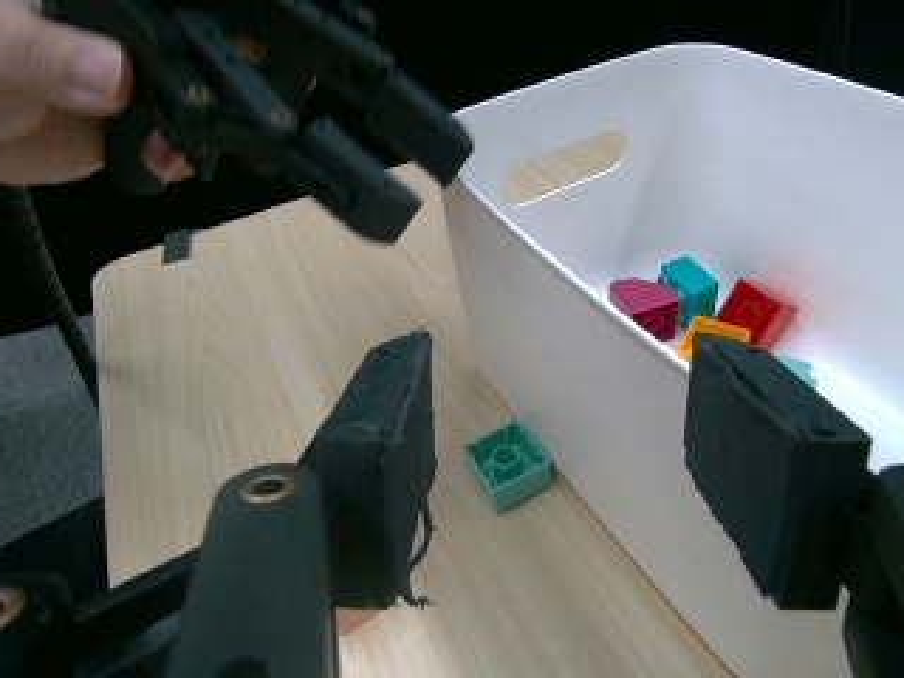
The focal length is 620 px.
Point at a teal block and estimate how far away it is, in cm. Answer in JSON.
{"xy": [509, 464], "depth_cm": 30.5}
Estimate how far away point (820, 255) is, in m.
0.321
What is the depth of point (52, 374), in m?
1.290
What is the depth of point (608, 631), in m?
0.253
